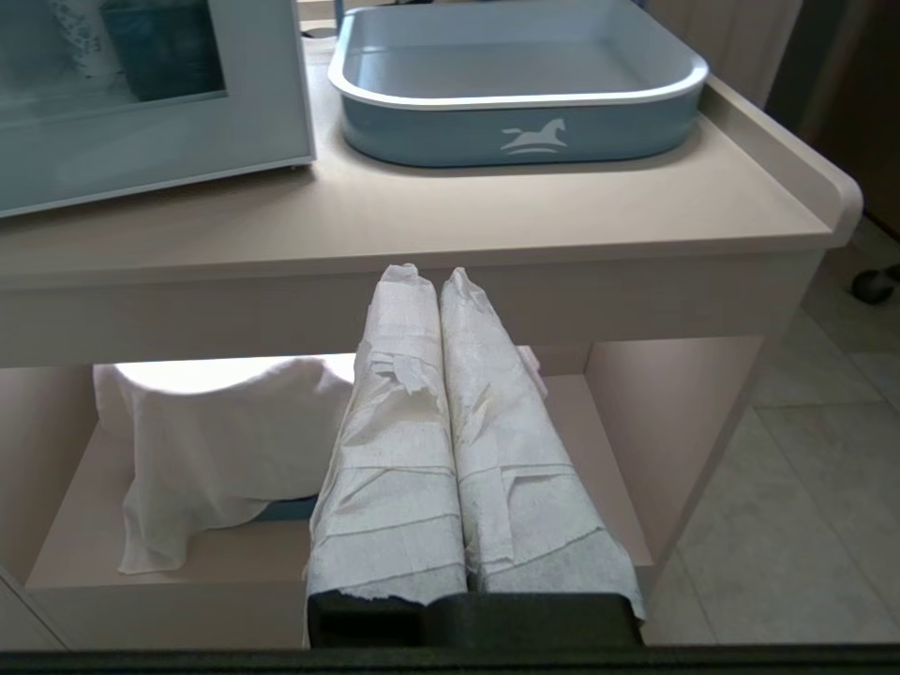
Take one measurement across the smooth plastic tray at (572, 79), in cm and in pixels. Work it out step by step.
Physical size ≈ 31.9 cm
Edge pixels: (337, 89), (707, 74)
Size in the image = √((707 − 337)² + (89 − 74)²) = 370 px
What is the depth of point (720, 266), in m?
0.458
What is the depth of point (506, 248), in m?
0.436
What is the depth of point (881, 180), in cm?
193.2
